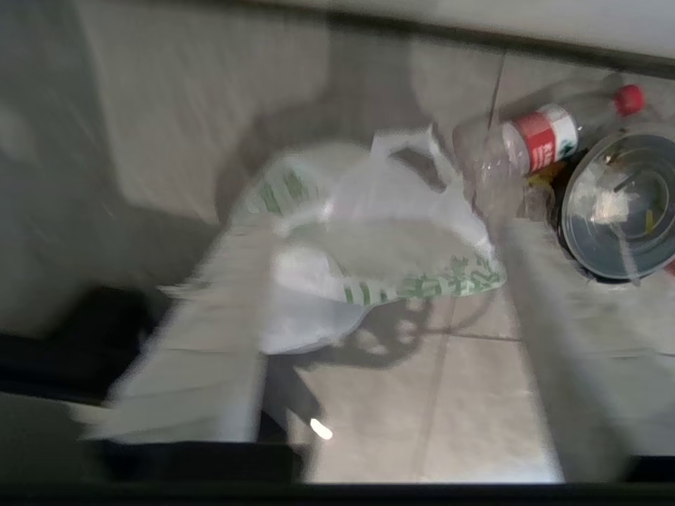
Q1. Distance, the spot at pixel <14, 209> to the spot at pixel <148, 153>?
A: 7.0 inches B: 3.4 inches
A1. A: 7.0 inches

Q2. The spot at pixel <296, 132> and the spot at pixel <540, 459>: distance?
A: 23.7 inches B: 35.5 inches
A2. A: 23.7 inches

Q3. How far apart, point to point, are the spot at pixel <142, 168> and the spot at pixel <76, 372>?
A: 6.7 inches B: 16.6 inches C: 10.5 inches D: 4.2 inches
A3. C: 10.5 inches

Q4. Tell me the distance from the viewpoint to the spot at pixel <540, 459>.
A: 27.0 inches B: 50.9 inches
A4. A: 27.0 inches

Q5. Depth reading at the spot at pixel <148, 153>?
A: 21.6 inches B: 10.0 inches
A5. A: 21.6 inches

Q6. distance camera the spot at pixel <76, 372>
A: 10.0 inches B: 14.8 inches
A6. B: 14.8 inches

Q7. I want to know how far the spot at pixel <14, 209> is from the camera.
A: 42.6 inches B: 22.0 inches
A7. B: 22.0 inches

